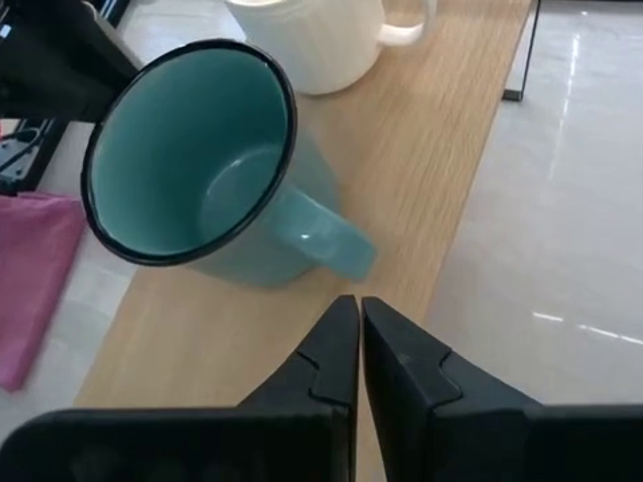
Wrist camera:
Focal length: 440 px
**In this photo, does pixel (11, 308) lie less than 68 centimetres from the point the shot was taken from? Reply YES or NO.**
YES.

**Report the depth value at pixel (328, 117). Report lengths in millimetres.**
287 millimetres.

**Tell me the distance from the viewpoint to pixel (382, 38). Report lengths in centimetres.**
26.8 centimetres.

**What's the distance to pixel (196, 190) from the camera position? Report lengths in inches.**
10.0 inches.

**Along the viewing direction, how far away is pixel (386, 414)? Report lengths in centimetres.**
8.4 centimetres.

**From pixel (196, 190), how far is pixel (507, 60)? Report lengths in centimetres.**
20.1 centimetres.

